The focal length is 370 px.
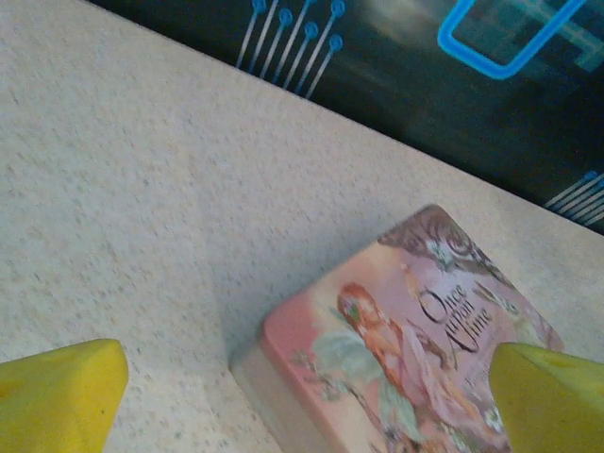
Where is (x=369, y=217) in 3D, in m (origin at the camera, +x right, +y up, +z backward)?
(0.083, 0.010, -0.452)

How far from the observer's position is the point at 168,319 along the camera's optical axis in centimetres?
28.3

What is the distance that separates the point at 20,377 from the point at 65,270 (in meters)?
0.235

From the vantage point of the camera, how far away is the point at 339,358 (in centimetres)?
23.0

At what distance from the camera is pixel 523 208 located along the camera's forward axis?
0.643 meters

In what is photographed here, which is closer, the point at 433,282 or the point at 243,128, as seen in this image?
the point at 433,282

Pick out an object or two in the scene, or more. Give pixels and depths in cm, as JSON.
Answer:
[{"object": "pink illustrated tin", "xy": [415, 349], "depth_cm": 25.9}]

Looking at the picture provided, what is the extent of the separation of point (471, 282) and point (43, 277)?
34.4 centimetres

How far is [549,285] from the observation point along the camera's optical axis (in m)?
0.538

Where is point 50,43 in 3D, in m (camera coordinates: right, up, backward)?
(-0.271, 0.196, -0.392)

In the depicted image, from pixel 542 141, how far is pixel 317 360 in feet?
1.872

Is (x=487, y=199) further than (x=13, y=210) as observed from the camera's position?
Yes

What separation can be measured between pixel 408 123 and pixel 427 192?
0.124 meters

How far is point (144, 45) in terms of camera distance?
456 mm

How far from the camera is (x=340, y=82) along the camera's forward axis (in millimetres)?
540

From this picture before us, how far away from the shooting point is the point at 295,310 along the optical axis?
238mm

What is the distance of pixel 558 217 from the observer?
68.2cm

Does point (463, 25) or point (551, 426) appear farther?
point (463, 25)
